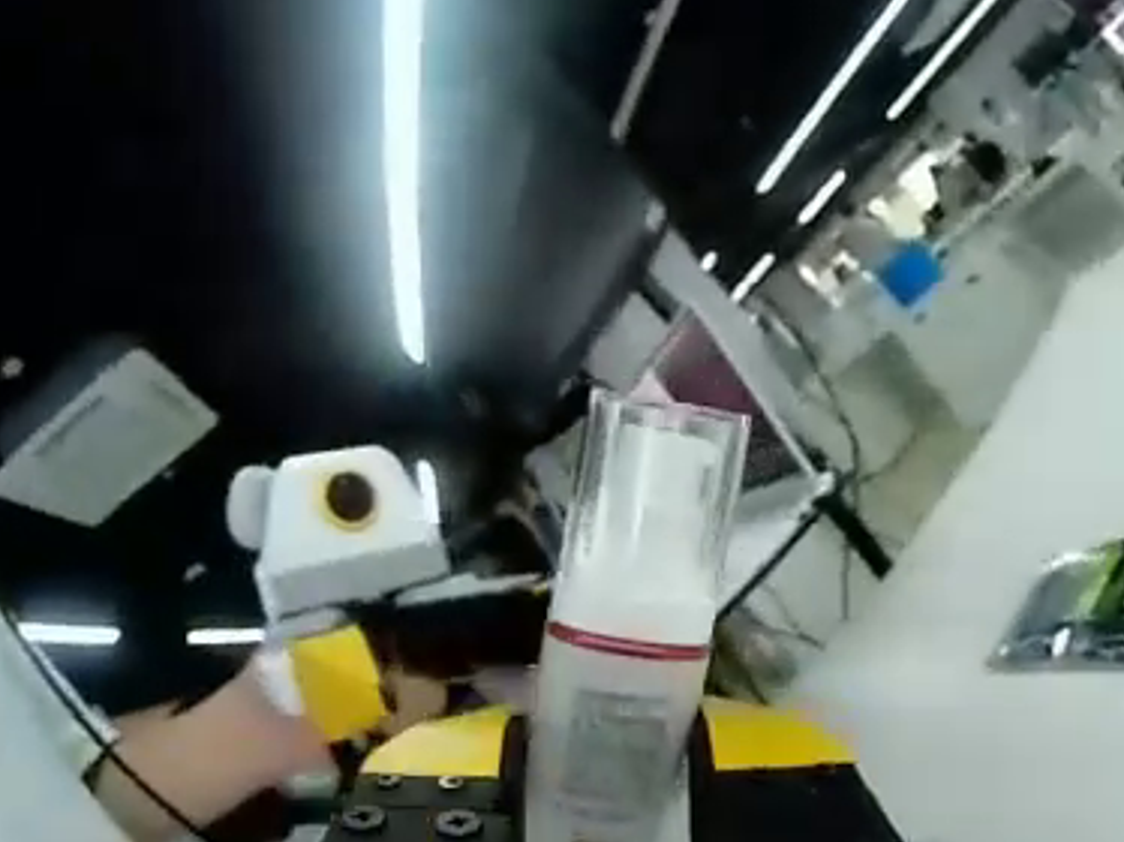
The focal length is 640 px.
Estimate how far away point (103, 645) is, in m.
3.466
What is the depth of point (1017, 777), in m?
0.264
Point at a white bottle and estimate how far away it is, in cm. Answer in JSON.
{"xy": [641, 560], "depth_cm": 9.9}
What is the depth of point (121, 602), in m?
3.565
